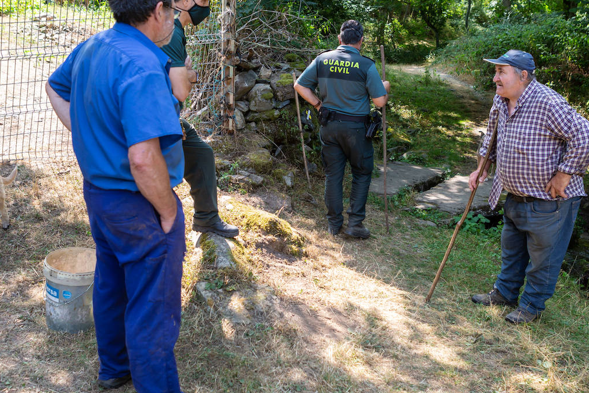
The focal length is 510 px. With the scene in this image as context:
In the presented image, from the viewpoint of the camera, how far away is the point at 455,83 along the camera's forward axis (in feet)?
51.2

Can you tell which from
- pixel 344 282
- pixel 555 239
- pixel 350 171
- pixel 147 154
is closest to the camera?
pixel 147 154

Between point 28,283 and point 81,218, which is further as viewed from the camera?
point 81,218

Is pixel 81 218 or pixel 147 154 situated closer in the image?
pixel 147 154

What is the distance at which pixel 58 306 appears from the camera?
11.1 feet

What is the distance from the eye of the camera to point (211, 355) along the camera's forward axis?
3.36 m

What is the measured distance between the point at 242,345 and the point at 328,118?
9.85ft

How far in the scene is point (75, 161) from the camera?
631cm

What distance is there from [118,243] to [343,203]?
4229 mm

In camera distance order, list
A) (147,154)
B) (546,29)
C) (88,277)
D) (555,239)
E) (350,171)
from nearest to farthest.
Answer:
(147,154) < (88,277) < (555,239) < (350,171) < (546,29)

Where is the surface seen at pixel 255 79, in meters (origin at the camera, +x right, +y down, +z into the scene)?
(-0.57, -1.71, 7.48)

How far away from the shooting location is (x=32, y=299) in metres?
3.80

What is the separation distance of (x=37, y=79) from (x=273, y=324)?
22.1ft

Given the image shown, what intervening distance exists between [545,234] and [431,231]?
2666mm

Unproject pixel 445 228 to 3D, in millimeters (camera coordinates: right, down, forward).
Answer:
(1951, 408, 6746)

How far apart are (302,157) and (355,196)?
5.94 feet

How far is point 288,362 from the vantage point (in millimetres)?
3384

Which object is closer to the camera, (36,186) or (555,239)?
(555,239)

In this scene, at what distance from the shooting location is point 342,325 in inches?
156

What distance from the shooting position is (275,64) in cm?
772

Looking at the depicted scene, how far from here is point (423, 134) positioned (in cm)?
1084

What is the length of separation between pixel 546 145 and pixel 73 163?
521 centimetres

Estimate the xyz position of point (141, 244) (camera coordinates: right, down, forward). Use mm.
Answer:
(-724, 227, 2404)
